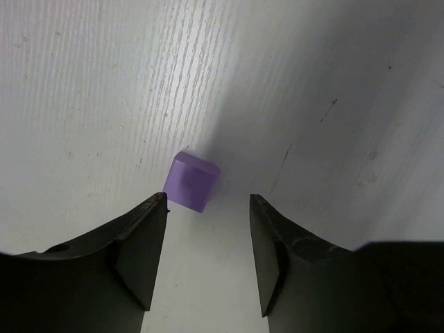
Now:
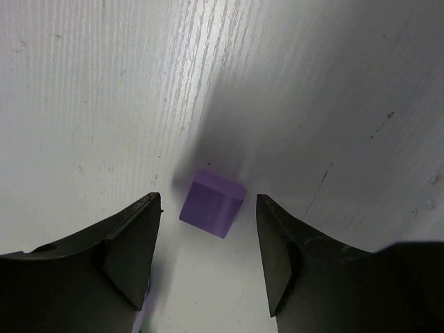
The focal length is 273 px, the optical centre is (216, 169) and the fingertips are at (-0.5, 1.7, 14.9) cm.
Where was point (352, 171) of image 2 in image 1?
[307, 150]
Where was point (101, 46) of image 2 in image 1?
[96, 42]
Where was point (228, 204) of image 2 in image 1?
[204, 182]
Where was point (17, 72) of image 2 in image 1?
[16, 64]
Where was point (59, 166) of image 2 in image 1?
[49, 152]
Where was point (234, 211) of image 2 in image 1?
[209, 187]
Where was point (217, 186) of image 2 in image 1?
[194, 166]
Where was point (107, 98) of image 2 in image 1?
[99, 88]
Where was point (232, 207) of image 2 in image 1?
[207, 184]
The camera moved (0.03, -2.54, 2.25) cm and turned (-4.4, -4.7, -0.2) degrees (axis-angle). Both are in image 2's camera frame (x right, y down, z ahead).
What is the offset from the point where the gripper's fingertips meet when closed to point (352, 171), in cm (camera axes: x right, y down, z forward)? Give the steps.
Match in image 1: (307, 150)
Lens distortion: small
Corrected for the turn = (307, 150) rotated by (4.4, 4.7, 0.2) degrees = (334, 128)
Parallax in y = 128 - 171 = -43 px
Pixels from centre = 128 - 169 = -41 px
Depth = (focal length · move down - pixels from centre · move ahead) / parallax = (273 · (-2.54) - (-41) · 2.25) / (-43) = (-693.42 - (-92.25)) / (-43) = -601.17 / (-43) = 14.0 cm
Right of the camera = (x - centre x) · depth / focal length = (352 - 216) · 14.0 / 273 = 7.0 cm
Down from the camera = (y - centre y) · depth / focal length = (171 - 169) · 14.0 / 273 = 0.1 cm
Offset = (right, down, depth) - fingertips = (7.0, 0.1, 14.0) - (-0.5, 1.7, 14.9) = (7.5, -1.6, -0.9) cm
Between the fingers? no
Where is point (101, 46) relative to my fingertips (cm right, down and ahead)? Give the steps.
Match in image 1: (96, 42)
Lens distortion: small
Corrected for the turn = (96, 42) rotated by (4.4, 4.7, 0.2) degrees = (118, 20)
Parallax in y = 20 - 46 = -26 px
Pixels from centre = 20 - 169 = -149 px
Depth = (focal length · move down - pixels from centre · move ahead) / parallax = (273 · (-2.54) - (-149) · 2.25) / (-26) = (-693.42 - (-335.25)) / (-26) = -358.17 / (-26) = 13.8 cm
Right of the camera = (x - centre x) · depth / focal length = (101 - 216) · 13.8 / 273 = -5.8 cm
Down from the camera = (y - centre y) · depth / focal length = (46 - 169) · 13.8 / 273 = -6.2 cm
Offset = (right, down, depth) - fingertips = (-5.8, -6.2, 13.8) - (-0.5, 1.7, 14.9) = (-5.3, -7.9, -1.1) cm
Between the fingers? no
